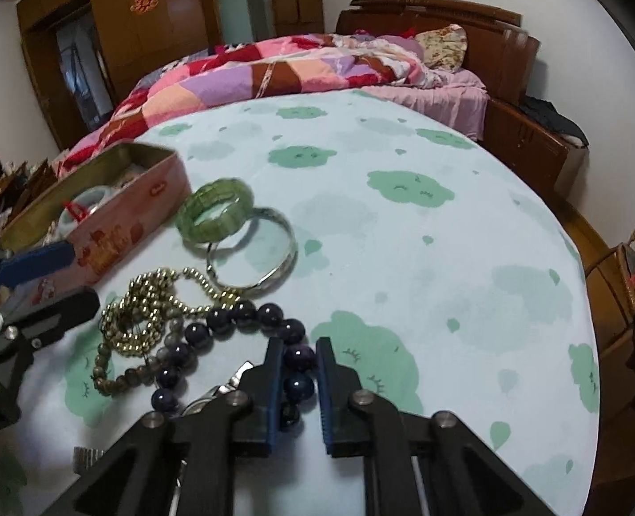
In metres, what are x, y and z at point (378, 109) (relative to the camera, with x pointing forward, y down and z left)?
(0.321, -0.200, -0.084)

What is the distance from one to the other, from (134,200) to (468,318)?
0.766 feet

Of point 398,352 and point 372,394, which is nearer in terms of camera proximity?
point 372,394

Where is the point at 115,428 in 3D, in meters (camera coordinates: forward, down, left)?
(0.091, 0.088, 0.104)

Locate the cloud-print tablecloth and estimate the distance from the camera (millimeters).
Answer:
(393, 249), 165 millimeters

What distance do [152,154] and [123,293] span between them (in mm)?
150

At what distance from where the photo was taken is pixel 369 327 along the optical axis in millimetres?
132

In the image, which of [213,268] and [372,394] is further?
[213,268]

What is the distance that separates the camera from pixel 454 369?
0.110 metres

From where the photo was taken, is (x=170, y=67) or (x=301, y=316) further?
(x=170, y=67)

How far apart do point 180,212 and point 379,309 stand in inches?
6.18

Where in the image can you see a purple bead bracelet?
[224, 318]

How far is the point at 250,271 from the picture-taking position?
0.528 ft

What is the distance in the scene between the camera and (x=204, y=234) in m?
0.163

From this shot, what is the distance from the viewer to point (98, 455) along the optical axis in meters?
0.077

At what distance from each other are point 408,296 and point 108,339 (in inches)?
7.05

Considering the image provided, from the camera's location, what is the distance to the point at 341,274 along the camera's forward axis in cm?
15.6

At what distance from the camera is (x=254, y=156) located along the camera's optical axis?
0.838 feet

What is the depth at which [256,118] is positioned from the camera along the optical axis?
32.3 cm
